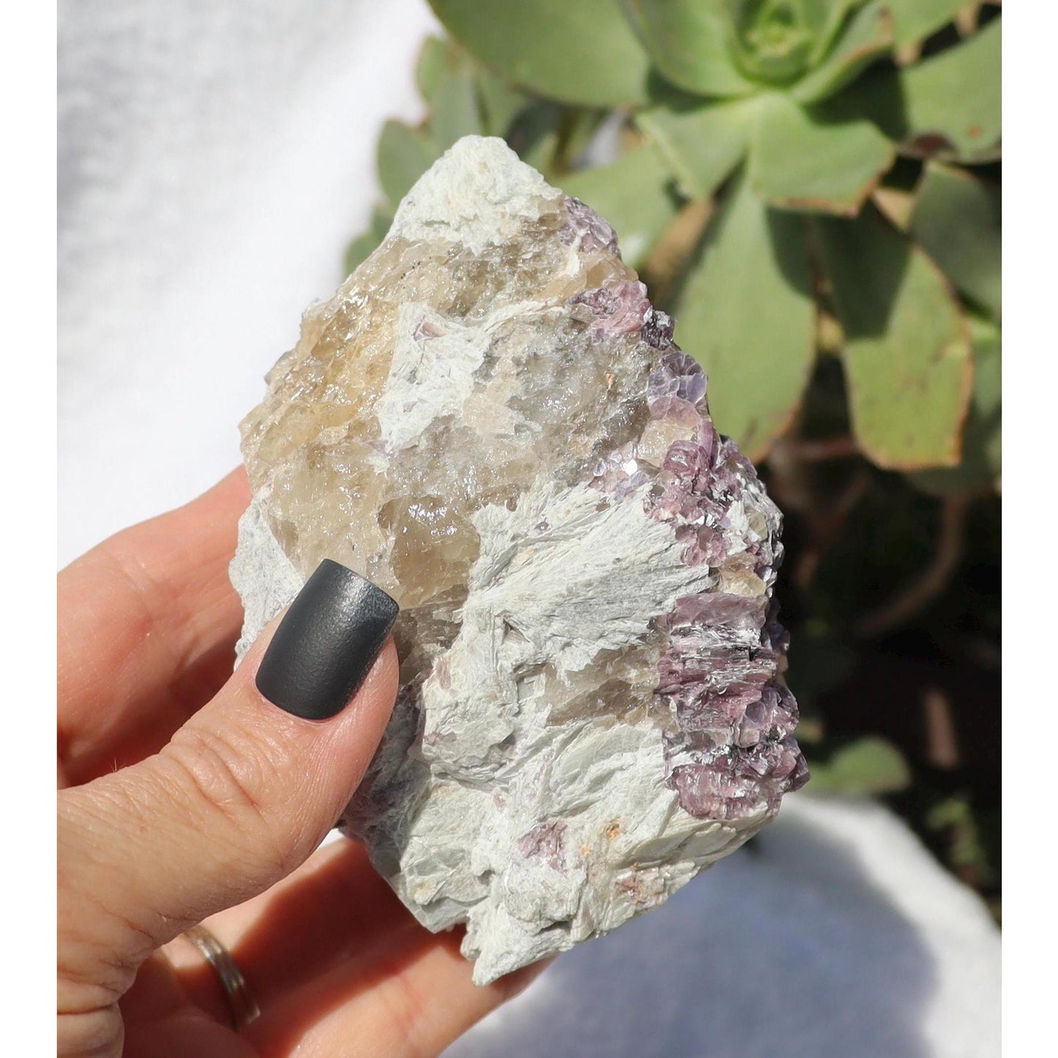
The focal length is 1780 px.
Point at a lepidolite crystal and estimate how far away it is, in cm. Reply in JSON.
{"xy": [530, 568], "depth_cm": 21.5}
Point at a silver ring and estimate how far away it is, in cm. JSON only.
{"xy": [226, 977], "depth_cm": 27.0}
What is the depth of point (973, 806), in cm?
33.6
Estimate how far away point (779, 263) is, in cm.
27.8
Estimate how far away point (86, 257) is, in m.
0.363
